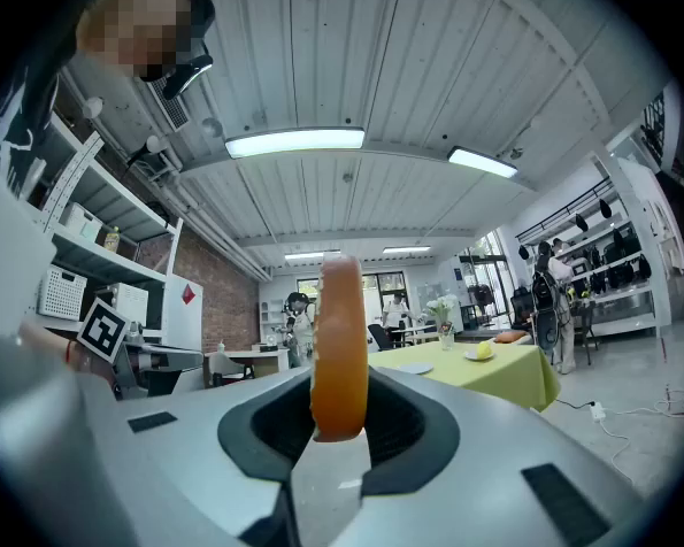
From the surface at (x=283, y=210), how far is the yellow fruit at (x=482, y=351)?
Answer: 9.7 feet
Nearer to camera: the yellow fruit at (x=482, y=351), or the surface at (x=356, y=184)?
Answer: the yellow fruit at (x=482, y=351)
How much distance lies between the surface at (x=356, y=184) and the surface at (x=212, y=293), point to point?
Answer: 9.6 feet
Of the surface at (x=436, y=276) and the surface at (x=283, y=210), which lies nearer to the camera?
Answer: the surface at (x=283, y=210)
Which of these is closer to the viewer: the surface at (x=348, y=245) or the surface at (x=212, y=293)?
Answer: the surface at (x=212, y=293)
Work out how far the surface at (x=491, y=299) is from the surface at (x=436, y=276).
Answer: 7.5 feet
